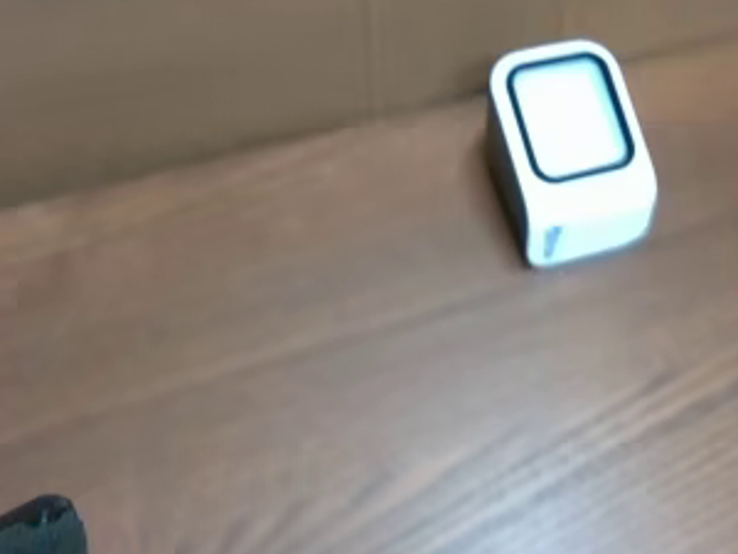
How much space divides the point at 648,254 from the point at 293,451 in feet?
0.883

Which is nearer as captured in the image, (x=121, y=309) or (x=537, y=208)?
(x=537, y=208)

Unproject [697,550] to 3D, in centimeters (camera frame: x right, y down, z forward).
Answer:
(18.8, 15.7, 43.8)

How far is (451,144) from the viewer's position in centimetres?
59.2

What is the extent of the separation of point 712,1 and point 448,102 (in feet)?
0.742

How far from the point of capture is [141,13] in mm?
492

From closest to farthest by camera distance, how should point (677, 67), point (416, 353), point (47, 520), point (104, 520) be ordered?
point (47, 520) → point (104, 520) → point (416, 353) → point (677, 67)

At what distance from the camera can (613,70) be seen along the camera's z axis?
508mm

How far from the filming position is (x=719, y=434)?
0.470 m

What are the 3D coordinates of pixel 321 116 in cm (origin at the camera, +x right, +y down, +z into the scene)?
(-3.3, -11.8, 60.0)

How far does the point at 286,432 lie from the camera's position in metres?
0.489

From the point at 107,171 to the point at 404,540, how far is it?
13.03 inches

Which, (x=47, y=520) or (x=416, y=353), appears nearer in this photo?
(x=47, y=520)

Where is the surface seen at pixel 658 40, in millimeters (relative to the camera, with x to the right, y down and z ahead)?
(235, -193, 620)

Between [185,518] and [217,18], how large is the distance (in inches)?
11.64

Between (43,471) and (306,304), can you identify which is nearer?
(43,471)

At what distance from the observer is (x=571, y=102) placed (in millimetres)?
501

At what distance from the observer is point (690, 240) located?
54.0cm

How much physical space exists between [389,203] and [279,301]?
0.105 meters

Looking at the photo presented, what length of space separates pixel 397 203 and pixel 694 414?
246 millimetres

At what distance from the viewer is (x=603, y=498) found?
17.96 inches

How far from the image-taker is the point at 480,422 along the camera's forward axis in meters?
0.483

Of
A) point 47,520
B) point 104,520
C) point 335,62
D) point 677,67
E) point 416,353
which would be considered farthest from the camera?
point 677,67
